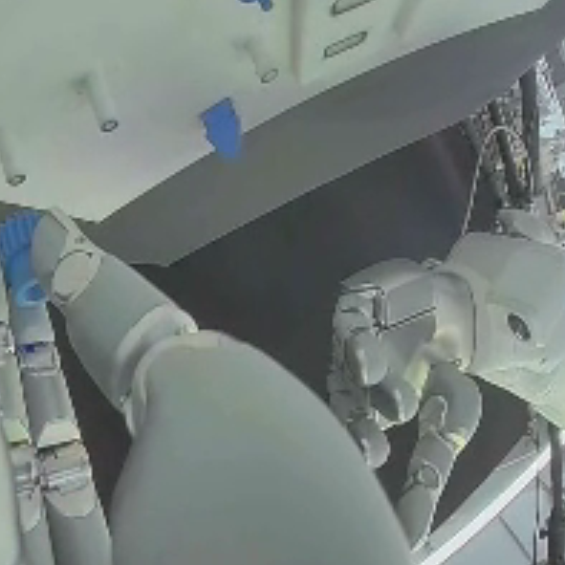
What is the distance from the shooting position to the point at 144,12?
4.85 inches

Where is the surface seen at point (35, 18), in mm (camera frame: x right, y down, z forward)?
(-66, -69, 93)

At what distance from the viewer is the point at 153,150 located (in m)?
0.231

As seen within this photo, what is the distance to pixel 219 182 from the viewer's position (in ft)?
1.234

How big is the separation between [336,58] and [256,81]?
0.047m

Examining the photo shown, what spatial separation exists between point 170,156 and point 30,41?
0.157 metres

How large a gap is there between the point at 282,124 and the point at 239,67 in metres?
0.117

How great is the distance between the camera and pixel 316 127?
361 mm

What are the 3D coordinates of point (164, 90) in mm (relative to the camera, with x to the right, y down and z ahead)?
(-51, -76, 177)

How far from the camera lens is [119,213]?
303mm

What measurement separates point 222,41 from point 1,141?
0.102m

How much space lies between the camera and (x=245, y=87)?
22.0cm

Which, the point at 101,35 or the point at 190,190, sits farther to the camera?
the point at 190,190

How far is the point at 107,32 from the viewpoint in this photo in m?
0.120

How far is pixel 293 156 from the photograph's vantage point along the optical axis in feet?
1.369

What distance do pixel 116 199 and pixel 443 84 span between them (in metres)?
0.332

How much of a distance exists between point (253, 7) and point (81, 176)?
12.5 centimetres

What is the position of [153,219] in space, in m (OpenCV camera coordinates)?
(-0.125, -0.053, 0.374)

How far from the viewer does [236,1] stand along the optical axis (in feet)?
0.479
